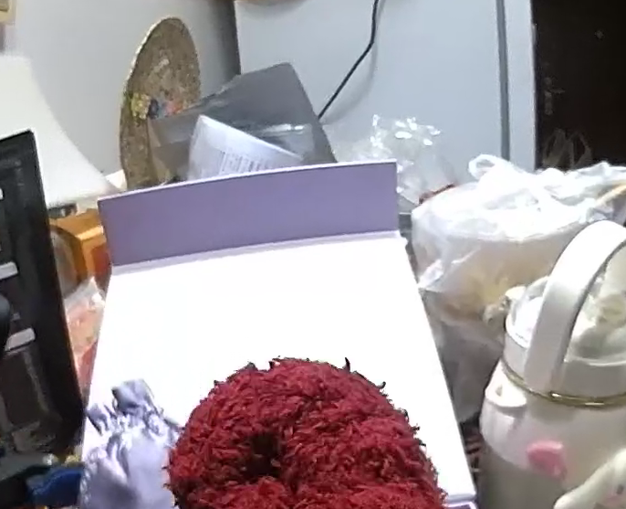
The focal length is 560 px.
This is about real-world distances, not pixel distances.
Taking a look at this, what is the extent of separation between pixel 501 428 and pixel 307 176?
0.225 m

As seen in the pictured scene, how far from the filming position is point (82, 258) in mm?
544

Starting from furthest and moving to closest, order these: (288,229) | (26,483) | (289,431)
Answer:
1. (288,229)
2. (26,483)
3. (289,431)

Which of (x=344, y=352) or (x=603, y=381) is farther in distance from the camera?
(x=344, y=352)

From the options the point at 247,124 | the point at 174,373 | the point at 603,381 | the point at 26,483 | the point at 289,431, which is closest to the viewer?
the point at 289,431

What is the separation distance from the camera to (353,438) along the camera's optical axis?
0.328 feet

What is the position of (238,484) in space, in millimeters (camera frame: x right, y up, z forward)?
(-15, -44, 102)

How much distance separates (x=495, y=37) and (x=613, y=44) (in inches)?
114.22

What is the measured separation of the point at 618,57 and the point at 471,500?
3636mm

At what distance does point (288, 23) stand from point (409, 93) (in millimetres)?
243

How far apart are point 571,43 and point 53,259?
3601 mm

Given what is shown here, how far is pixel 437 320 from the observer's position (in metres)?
0.391

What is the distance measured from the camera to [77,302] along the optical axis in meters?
0.514

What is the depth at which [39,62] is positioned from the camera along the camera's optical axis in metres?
0.637

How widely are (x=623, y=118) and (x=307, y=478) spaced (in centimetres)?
374.9

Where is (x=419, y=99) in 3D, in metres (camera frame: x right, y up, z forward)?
(0.172, 0.267, 0.914)

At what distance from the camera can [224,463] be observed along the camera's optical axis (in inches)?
4.07

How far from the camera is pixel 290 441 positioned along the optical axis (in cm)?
10.2

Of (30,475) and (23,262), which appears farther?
(23,262)

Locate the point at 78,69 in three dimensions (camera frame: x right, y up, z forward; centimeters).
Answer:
(-31.8, 27.2, 70.9)

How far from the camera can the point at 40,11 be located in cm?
62.8

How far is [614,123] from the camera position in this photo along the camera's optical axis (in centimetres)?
318.0

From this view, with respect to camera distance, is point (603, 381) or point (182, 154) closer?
point (603, 381)
